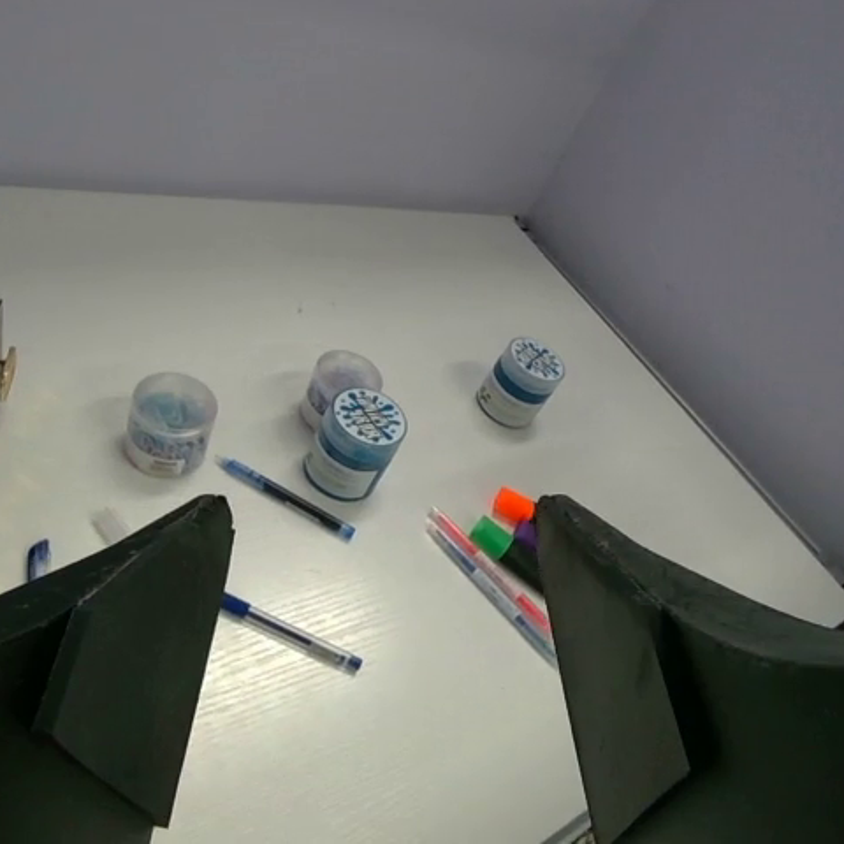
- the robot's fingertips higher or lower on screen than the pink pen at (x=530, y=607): higher
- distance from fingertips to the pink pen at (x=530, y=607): 44 cm
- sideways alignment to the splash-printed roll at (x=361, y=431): 3 cm to the left
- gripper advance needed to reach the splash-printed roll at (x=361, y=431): 24 cm
